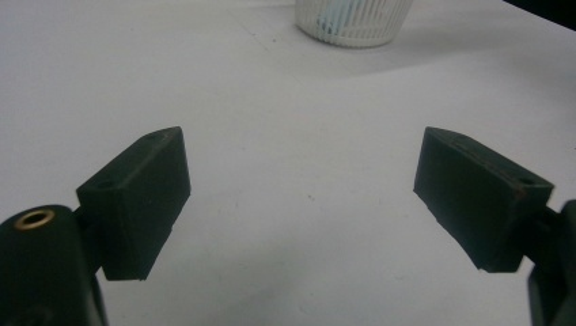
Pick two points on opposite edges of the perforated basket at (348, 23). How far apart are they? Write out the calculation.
True size ≈ 11.4 cm
Opposite edges: (296, 23), (401, 23)
Apparent size = 401 - 296 = 105 px
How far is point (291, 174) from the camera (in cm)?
18.2
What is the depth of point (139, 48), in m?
0.26
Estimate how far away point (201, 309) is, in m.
0.12
